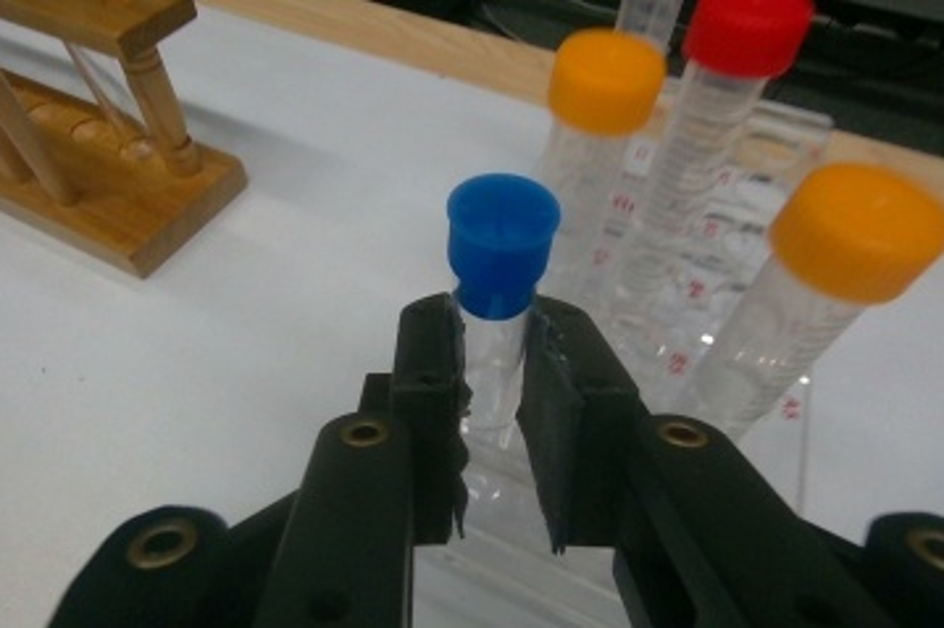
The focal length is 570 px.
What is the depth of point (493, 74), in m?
0.367
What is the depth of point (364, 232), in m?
0.248
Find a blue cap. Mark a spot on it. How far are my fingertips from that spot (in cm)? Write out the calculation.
Where the fingertips would meet: at (478, 347), depth ≈ 11.2 cm
Blue cap: at (506, 216), depth ≈ 6.9 cm
Forward = object depth − fingertip depth = 6.9 − 11.2 = -4.3 cm
Right of the fingertips ≈ 0.0 cm
Down from the fingertips ≈ -1.8 cm
Total distance = √(forward² + right² + down²) = √((-4.3)² + 0.0² + (-1.8)²) = 4.7 cm
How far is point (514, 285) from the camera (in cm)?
7.2
